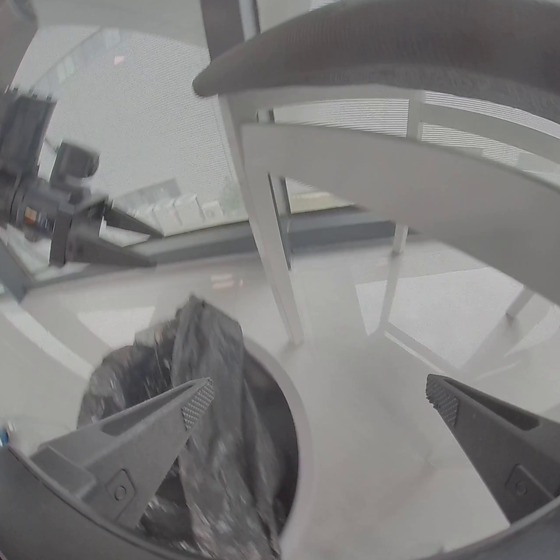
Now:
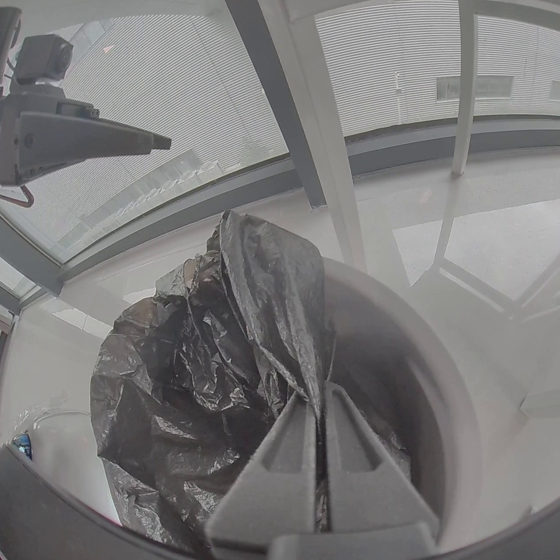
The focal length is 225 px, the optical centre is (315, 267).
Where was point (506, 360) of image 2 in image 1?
[416, 417]
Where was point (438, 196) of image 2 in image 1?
[380, 270]
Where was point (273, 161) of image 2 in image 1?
[243, 224]
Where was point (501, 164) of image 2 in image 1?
[438, 244]
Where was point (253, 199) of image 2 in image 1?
[221, 253]
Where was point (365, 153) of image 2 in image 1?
[320, 228]
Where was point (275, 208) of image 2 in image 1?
[237, 266]
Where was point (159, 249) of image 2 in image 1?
[128, 283]
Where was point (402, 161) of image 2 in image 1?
[351, 238]
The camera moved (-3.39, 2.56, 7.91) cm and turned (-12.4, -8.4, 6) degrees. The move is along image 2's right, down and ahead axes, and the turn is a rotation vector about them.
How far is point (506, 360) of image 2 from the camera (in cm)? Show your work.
Same point in image 1: (416, 417)
Lens distortion: too large to triangulate
Depth ~ 23.8 cm
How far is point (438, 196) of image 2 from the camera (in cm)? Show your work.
Same point in image 1: (380, 270)
Lens distortion: too large to triangulate
Depth ~ 40.6 cm
